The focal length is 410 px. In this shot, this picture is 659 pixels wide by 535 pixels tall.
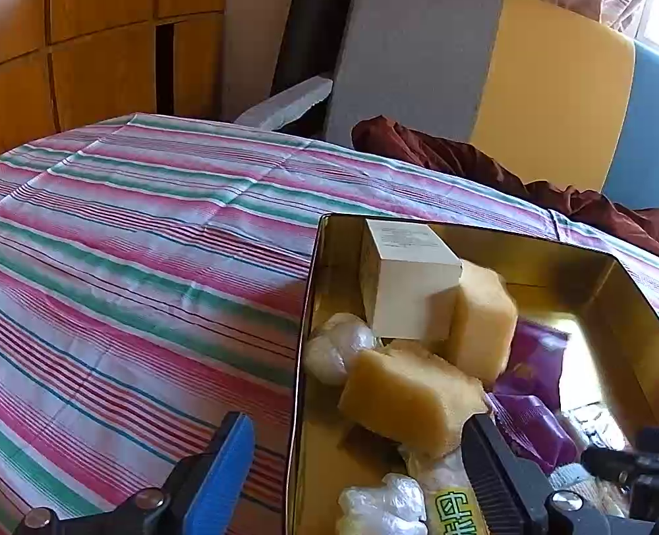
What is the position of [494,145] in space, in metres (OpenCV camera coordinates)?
(0.409, -0.317, 0.931)

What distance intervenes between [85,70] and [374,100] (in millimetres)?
722

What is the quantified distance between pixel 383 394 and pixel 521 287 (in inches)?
8.45

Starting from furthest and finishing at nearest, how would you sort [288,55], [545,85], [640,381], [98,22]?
1. [288,55]
2. [545,85]
3. [98,22]
4. [640,381]

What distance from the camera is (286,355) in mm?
263

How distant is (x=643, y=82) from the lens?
0.735 m

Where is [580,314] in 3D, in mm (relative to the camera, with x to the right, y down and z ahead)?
(231, 38, 320)

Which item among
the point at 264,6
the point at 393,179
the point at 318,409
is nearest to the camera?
the point at 318,409

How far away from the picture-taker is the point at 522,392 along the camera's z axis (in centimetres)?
22.8

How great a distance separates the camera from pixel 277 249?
1.167 feet

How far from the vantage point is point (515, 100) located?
2.847ft

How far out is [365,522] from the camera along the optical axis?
143 millimetres

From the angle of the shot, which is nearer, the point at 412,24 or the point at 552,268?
the point at 552,268

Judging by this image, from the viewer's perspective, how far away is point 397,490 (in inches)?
6.12

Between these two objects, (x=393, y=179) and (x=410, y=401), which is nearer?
(x=410, y=401)

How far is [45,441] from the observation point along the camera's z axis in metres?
0.185

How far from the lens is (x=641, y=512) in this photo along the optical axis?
103 millimetres

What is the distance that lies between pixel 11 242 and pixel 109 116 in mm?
678

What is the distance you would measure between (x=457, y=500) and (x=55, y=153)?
68.6 cm

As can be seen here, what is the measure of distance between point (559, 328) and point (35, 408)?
40.5 centimetres

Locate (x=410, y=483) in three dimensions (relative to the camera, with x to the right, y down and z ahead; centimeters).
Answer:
(3.6, 9.6, 16.0)

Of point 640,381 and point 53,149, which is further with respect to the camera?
point 53,149

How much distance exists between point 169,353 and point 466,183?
42.4 cm
